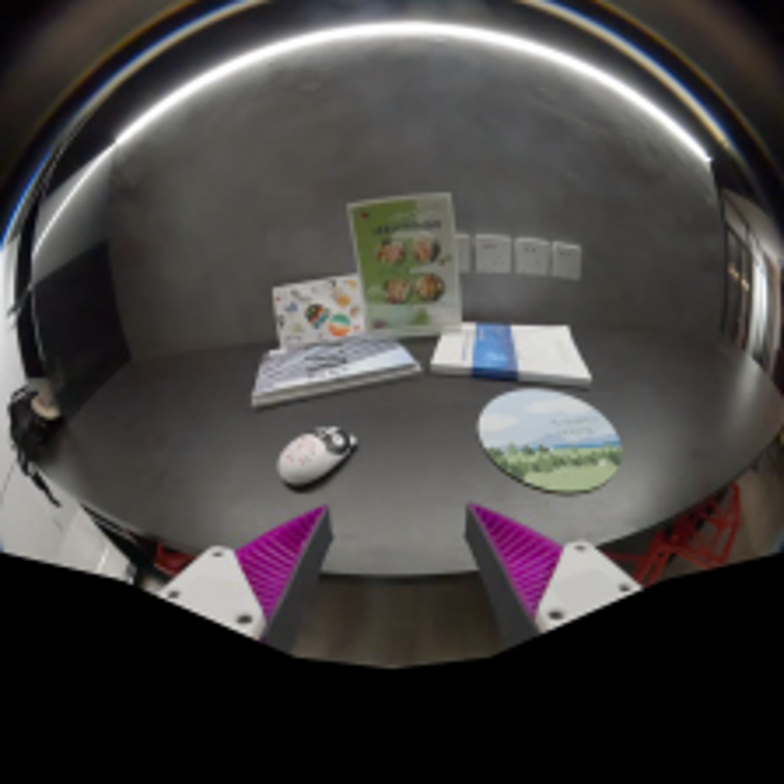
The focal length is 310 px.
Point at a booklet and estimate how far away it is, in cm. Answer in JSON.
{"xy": [330, 351], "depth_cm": 63.9}
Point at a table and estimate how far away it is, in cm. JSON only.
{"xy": [211, 404], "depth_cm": 51.2}
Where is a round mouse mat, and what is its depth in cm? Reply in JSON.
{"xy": [551, 439], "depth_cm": 36.5}
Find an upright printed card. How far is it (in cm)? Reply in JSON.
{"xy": [400, 253], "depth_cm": 59.2}
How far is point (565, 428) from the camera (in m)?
0.38
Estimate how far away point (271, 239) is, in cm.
64.2
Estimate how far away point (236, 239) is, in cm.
63.6
